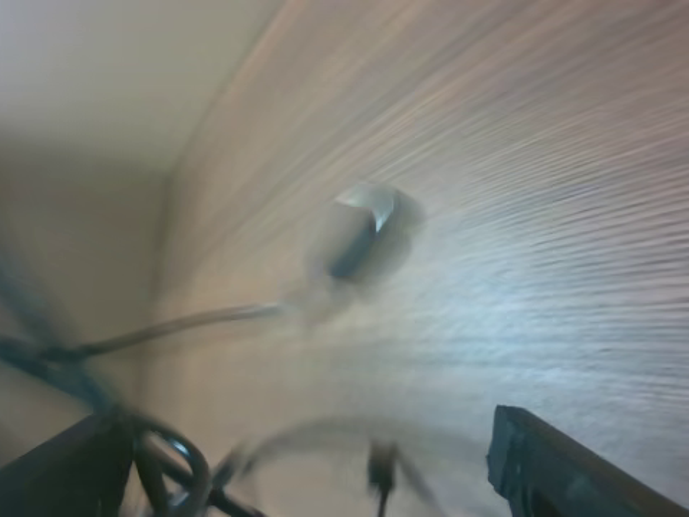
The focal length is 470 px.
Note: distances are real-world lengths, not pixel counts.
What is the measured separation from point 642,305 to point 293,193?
0.309 metres

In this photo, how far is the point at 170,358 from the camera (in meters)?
0.719

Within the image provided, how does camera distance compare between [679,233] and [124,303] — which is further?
[124,303]

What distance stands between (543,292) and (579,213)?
0.035 m

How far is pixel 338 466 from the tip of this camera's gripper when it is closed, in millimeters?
228

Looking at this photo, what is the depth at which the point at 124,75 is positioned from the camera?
0.663m

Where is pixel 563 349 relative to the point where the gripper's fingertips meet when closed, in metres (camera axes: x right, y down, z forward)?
(0.092, 0.001, 0.093)

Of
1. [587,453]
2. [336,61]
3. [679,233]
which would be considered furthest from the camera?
[336,61]

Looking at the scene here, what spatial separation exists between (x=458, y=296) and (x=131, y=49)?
59.2 cm

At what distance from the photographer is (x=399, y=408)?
0.855ft

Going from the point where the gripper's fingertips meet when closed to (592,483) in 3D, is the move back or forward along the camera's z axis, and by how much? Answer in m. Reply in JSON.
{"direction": "back", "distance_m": 0.028}

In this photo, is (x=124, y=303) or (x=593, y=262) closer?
(x=593, y=262)

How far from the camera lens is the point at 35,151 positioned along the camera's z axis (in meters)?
0.866

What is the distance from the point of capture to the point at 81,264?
86.5 cm

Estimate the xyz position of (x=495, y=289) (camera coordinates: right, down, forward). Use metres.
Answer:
(0.070, 0.014, 0.220)

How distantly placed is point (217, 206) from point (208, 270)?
0.090m

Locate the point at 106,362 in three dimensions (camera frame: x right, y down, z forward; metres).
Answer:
(-0.447, 0.196, 0.849)

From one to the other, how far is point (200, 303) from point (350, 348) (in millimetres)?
369

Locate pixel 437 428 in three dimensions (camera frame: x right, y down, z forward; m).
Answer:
(0.046, 0.085, 0.235)

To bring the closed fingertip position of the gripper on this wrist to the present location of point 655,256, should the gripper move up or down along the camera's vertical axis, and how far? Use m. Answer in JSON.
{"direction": "up", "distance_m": 0.035}

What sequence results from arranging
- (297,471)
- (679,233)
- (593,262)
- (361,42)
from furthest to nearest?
(361,42) > (297,471) > (593,262) > (679,233)

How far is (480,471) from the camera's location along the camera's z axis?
210 mm

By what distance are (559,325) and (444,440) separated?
82mm

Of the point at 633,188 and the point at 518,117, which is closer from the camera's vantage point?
the point at 633,188

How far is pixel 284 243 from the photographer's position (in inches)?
16.79

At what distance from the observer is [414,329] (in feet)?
0.858

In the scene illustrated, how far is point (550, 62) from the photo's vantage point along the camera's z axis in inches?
8.47
